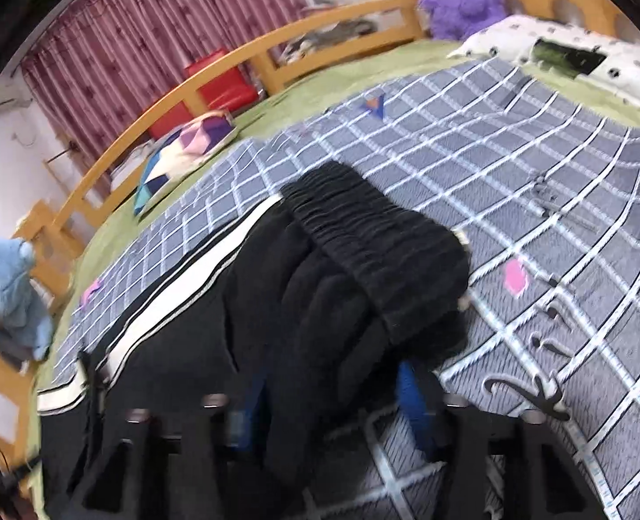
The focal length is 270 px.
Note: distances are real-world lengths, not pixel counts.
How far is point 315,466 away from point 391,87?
0.552 m

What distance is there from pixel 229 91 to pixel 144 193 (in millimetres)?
1520

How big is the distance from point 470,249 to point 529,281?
43mm

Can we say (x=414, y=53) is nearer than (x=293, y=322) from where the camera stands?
No

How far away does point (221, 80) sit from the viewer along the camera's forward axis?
5.225 ft

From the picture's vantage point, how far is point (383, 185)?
0.232 meters

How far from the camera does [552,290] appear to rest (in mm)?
107

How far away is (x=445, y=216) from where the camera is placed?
17.9 centimetres

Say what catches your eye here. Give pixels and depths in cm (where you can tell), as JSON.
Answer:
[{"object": "blanket", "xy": [550, 177], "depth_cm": 15.5}, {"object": "gathered elastic waistband", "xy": [374, 239], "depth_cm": 11.9}, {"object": "purple plush toy", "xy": [462, 5]}, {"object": "white pillow", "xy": [572, 53]}, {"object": "blue plush toy", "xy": [8, 287]}, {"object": "wooden bed rail", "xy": [153, 110], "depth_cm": 72.8}]

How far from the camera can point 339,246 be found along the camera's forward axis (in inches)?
4.77

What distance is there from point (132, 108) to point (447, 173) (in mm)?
2423

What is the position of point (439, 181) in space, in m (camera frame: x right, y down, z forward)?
(0.098, -0.066, 0.205)

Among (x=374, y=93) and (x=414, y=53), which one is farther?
(x=414, y=53)

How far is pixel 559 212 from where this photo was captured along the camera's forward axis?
133mm

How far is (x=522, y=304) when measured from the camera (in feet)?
0.370

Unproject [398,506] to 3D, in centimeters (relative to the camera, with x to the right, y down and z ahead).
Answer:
(3.3, 10.6, 7.8)

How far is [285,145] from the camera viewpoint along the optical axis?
39.6 cm
